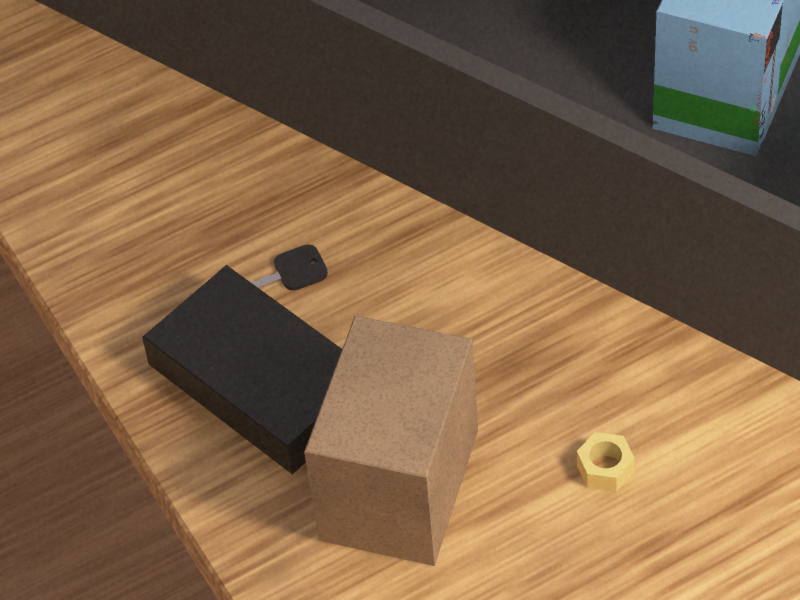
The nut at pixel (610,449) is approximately 0.03 m in width.
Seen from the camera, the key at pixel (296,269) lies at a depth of 1.37 m.
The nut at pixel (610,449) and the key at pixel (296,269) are 0.21 m apart.
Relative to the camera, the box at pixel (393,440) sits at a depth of 1.20 m.
